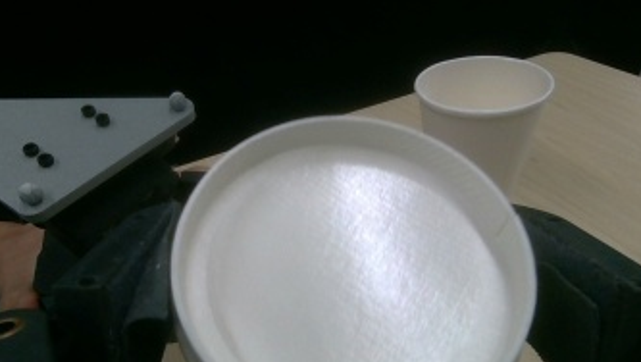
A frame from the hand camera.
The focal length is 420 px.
Operator: Which of these two is further from the camera: the spot at pixel (530, 141), the spot at pixel (264, 214)?
Robot: the spot at pixel (530, 141)
Operator: Give me the depth of the spot at pixel (407, 355).
Robot: 0.067 meters
Operator: Say the depth of the spot at pixel (308, 239).
Robot: 0.079 meters
